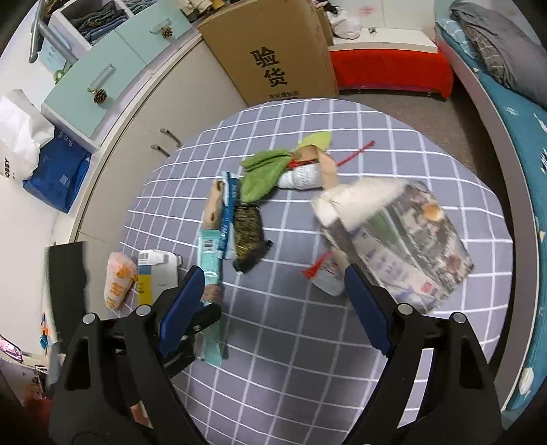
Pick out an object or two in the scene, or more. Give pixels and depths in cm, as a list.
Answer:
- grey grid-pattern tablecloth [291, 325]: 17.7 cm

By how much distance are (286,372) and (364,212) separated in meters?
0.163

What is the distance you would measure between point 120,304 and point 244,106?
3.537ft

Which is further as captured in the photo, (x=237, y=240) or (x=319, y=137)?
(x=319, y=137)

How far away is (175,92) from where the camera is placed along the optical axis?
2.084 ft

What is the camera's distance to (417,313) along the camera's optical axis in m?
0.067

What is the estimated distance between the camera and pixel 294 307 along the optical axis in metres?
0.184

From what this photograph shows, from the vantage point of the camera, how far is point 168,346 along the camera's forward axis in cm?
6.0

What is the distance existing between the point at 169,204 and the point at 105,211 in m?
0.356

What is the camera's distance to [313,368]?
151mm

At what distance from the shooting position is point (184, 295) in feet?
0.272

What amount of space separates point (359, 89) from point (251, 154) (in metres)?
1.221

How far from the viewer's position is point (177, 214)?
0.294 m

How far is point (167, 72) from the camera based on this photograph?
0.579 m

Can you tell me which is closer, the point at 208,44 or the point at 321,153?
the point at 321,153

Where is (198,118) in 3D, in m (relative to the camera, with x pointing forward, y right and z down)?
(0.775, -0.316, -0.381)

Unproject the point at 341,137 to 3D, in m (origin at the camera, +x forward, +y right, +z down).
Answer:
(0.240, 0.081, -0.090)

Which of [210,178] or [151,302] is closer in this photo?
[151,302]
